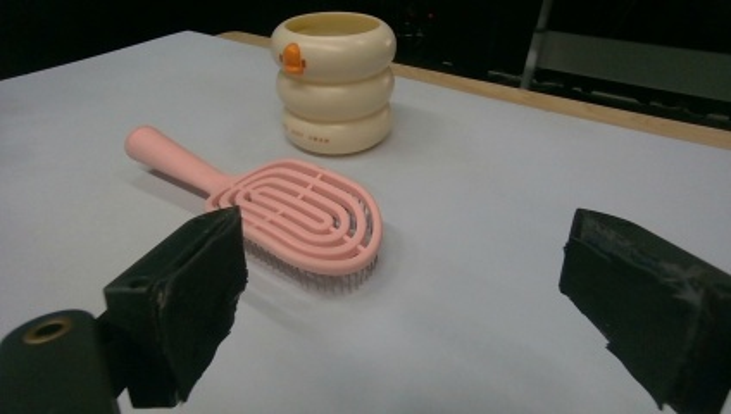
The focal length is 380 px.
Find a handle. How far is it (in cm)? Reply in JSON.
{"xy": [150, 149], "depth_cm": 28.3}
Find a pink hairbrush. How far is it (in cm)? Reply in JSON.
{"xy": [311, 214], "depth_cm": 22.5}
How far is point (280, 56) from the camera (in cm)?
28.4
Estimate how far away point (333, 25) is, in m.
0.34
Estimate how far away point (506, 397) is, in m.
0.17
